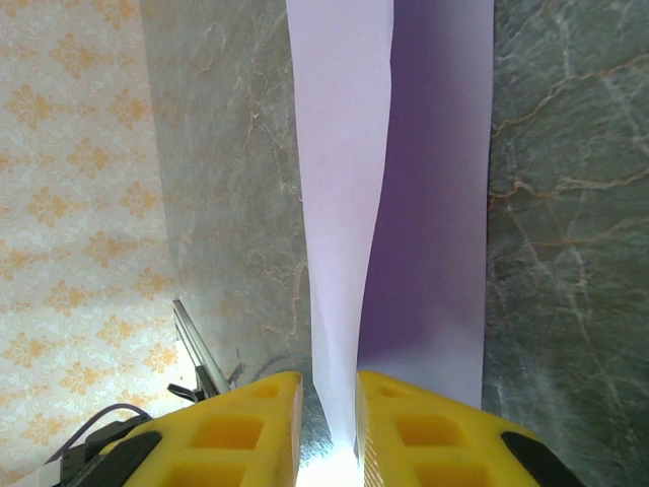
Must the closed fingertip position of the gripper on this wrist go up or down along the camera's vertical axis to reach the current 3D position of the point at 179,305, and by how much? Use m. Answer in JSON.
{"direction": "down", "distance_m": 0.072}

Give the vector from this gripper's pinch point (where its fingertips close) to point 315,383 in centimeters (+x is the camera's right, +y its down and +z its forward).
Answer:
(-0.7, 3.7, 10.7)

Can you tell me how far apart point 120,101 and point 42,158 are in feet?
0.448

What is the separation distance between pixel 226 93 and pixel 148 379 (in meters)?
0.609

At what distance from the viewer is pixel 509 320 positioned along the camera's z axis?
0.094 meters

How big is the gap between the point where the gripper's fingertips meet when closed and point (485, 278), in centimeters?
4.7

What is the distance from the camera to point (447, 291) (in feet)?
0.360

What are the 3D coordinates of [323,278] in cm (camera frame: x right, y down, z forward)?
(-0.2, 1.7, 17.3)

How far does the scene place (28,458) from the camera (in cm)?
62.8

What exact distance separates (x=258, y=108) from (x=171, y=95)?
10.90 inches

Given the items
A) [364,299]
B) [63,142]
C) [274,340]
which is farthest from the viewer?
[63,142]

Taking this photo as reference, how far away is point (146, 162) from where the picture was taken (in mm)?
630

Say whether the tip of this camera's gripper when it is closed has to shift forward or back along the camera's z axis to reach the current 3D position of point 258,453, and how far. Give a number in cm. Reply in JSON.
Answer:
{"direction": "back", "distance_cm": 3.3}

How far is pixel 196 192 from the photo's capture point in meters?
0.395

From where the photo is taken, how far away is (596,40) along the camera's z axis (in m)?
0.070

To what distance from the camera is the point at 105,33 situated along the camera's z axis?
1.873 ft

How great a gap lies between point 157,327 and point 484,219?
698 mm

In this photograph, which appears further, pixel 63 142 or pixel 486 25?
pixel 63 142

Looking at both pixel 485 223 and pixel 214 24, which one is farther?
pixel 214 24

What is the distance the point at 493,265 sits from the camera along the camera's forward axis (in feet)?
0.316

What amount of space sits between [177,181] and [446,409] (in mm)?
465

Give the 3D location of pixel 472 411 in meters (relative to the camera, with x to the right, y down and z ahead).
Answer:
(0.026, 0.031, 0.071)

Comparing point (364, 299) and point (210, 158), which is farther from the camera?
point (210, 158)

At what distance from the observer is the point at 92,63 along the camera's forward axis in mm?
570

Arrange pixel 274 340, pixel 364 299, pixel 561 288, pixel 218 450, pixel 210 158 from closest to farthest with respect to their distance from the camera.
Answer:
pixel 218 450
pixel 561 288
pixel 364 299
pixel 274 340
pixel 210 158

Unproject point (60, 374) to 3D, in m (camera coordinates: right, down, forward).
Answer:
(-0.429, 0.215, 0.627)

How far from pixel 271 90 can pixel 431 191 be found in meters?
0.121
